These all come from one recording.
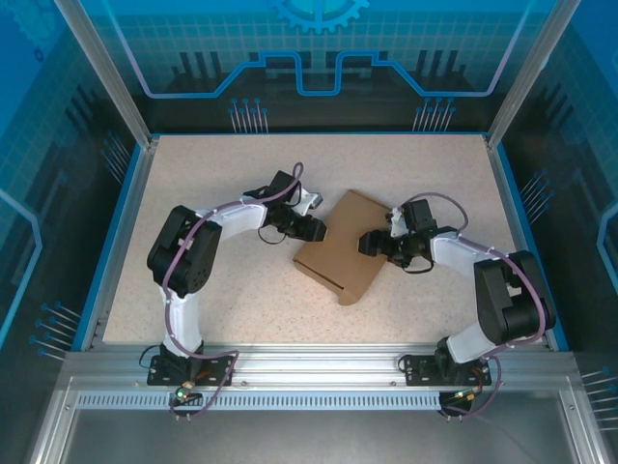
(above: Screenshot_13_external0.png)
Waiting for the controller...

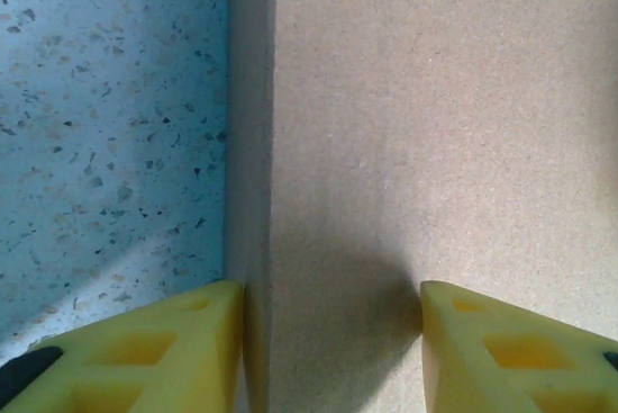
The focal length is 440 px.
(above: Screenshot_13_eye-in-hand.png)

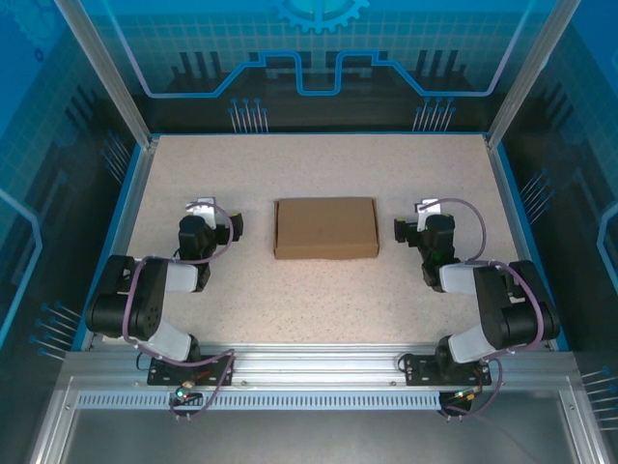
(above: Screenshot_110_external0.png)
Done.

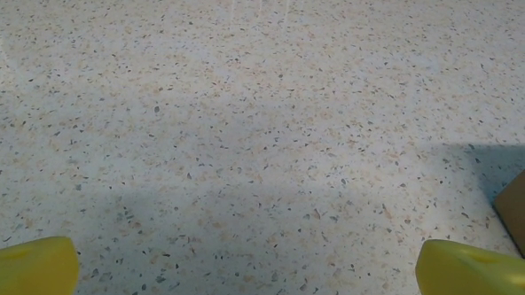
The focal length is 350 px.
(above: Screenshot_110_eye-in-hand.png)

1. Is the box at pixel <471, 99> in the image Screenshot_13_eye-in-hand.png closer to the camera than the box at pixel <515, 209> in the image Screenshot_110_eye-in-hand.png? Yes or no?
yes
